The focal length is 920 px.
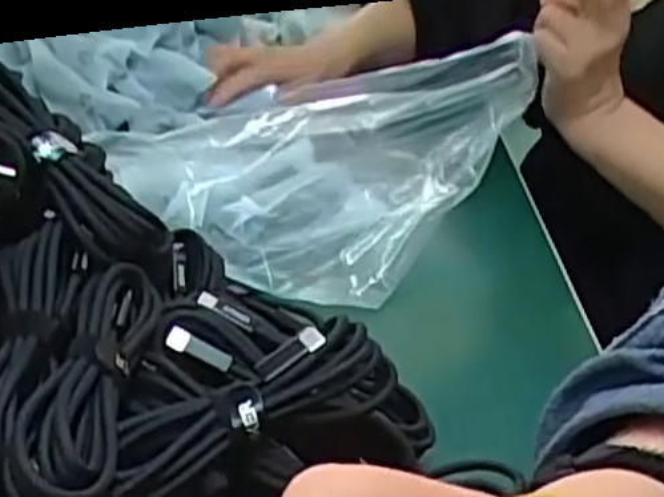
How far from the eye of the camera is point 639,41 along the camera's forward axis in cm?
71.7

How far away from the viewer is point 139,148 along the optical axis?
1.859ft

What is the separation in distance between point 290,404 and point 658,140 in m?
0.529

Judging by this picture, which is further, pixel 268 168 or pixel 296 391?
pixel 268 168

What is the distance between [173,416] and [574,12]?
0.461m

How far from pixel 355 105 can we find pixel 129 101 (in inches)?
8.71

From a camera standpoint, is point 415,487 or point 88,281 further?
point 88,281

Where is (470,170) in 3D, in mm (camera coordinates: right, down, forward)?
(95, -53, 636)

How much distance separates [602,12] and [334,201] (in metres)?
0.248

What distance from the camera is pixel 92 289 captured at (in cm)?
33.9

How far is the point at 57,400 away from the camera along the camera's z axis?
0.911 feet

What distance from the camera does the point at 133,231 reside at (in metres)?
0.357

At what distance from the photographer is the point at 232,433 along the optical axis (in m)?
0.300

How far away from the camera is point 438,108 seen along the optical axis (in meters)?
0.662

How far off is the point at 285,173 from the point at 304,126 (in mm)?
41

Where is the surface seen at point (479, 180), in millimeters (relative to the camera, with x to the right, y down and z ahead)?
(100, -47, 629)

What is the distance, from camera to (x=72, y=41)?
0.793 m

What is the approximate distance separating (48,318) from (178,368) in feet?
0.169

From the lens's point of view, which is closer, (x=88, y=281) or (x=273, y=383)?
(x=273, y=383)

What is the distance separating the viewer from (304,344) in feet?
1.040

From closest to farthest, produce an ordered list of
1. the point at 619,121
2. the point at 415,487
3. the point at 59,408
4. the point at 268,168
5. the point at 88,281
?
the point at 415,487
the point at 59,408
the point at 88,281
the point at 268,168
the point at 619,121

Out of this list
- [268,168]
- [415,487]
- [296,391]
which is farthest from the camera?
[268,168]

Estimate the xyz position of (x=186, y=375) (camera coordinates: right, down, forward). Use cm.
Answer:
(-5.3, 4.7, 33.5)
